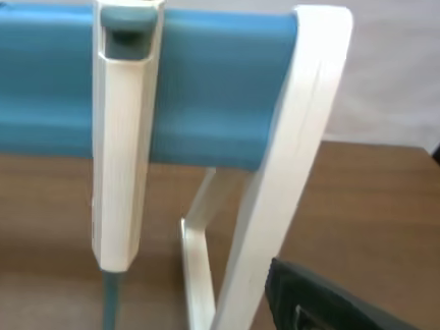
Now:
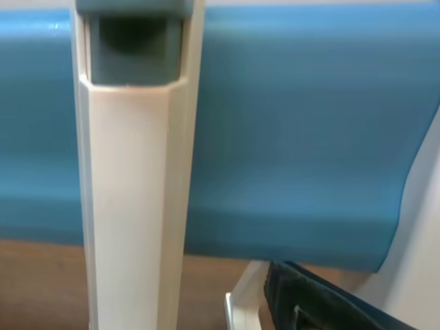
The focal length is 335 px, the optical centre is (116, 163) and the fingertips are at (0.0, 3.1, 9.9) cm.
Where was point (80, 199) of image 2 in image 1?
[92, 125]
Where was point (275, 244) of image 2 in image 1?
[201, 155]
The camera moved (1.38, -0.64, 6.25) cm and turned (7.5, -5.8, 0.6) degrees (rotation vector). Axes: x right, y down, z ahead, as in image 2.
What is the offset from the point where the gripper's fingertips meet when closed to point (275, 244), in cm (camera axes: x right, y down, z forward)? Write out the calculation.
In image 1: (201, 155)
Lens distortion: small
Without the rotation = (201, 155) rotated by (-7.5, 5.8, -0.6) degrees = (239, 198)
Parallax in y = 198 − 244 = -46 px
Pixels from centre = 198 − 163 = 35 px
Depth = (focal length × move down − pixels from centre × move ahead) / parallax = (335 × (-0.64) − 35 × 6.25) / (-46) = (-214.4 − 218.75) / (-46) = -433.15 / (-46) = 9.4 cm
Right of the camera = (x − centre x) × depth / focal length = (275 − 116) × 9.4 / 335 = 4.5 cm
Down from the camera = (y − centre y) × depth / focal length = (244 − 163) × 9.4 / 335 = 2.3 cm
From the fingertips = (right, down, depth) − fingertips = (4.5, 2.3, 9.4) − (0.0, 3.1, 9.9) = (4.5, -0.8, -0.5) cm
Between the fingers? maybe
